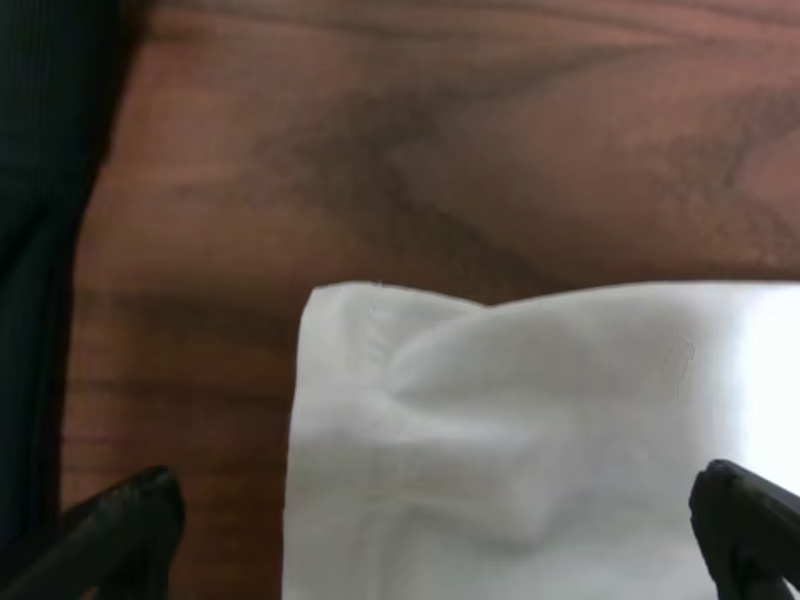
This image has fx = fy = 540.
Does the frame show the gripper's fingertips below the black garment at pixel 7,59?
Yes.
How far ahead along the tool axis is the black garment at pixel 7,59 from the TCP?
5.3 centimetres.
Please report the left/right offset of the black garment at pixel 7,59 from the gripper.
9.1 centimetres left.
